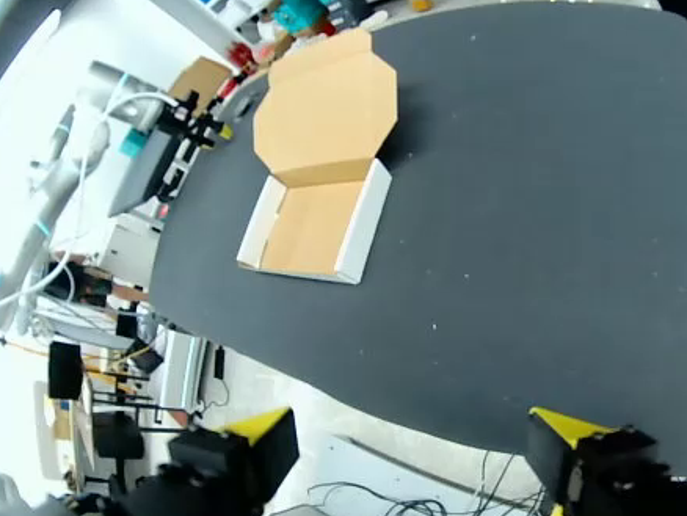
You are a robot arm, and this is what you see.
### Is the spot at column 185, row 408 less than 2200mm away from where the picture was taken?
yes

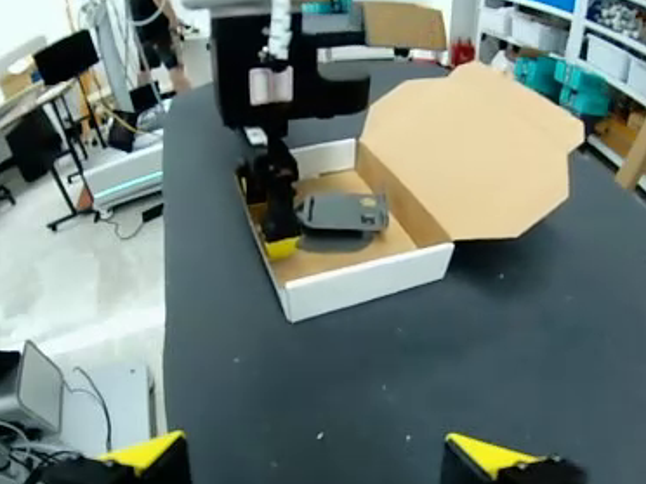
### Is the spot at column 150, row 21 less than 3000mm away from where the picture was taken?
yes

